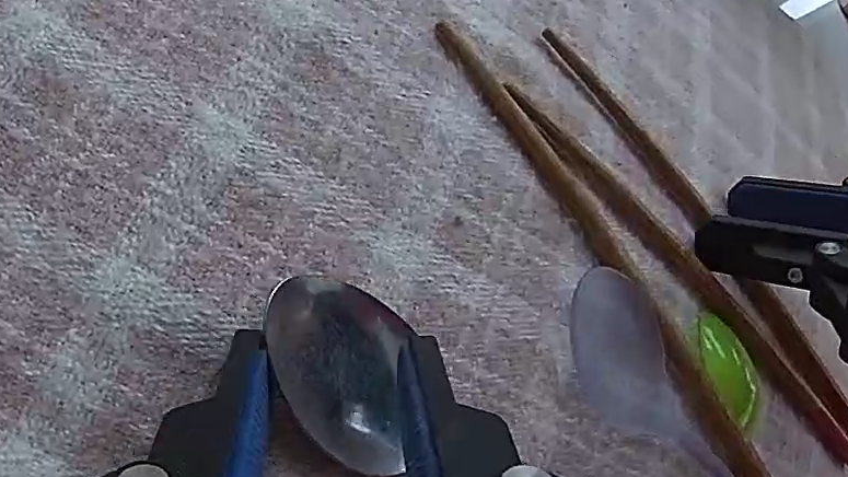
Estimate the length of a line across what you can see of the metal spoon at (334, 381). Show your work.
Real size ~ 3.4 cm
Opposite edges: (330, 455), (341, 283)
Size in the image = sqrt((341 - 330)**2 + (455 - 283)**2) = 172 px
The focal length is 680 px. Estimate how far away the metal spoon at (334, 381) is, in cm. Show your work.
Distance from the camera = focal length * real size / size in the image = 680 * 3.4 / 172 = 13.4 cm
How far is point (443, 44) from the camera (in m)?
0.182
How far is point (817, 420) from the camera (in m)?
0.195
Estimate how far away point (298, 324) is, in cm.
12.4
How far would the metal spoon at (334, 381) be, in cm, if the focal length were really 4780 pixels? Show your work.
Distance from the camera = focal length * real size / size in the image = 4780 * 3.4 / 172 = 94.5 cm
